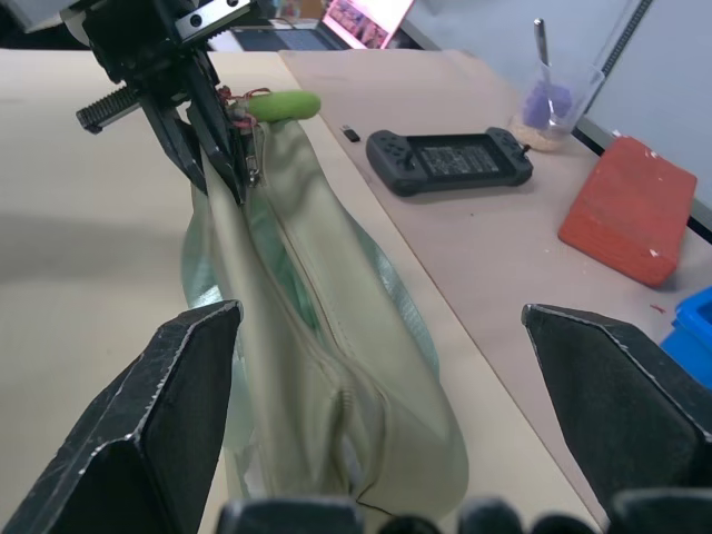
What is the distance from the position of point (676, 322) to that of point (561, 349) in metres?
0.372

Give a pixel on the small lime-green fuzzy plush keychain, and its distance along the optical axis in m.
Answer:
(284,106), 0.254 m

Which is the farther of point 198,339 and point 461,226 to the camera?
point 461,226

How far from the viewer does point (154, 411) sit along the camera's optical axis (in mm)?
61

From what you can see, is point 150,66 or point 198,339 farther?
point 150,66

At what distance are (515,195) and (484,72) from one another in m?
0.397

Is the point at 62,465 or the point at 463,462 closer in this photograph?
the point at 62,465

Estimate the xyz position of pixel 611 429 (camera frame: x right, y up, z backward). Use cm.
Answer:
(4.3, -2.7, -7.3)

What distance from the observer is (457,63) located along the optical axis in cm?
83.7

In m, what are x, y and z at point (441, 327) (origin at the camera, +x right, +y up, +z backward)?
(0.076, -0.050, -0.380)

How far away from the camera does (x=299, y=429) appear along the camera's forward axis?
0.125 meters

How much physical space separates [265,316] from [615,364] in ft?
0.354

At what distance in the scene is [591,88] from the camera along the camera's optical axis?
0.611 metres

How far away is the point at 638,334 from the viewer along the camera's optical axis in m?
0.074

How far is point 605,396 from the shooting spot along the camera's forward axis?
0.075 meters

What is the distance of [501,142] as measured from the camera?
55.7 cm

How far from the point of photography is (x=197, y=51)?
0.737 feet
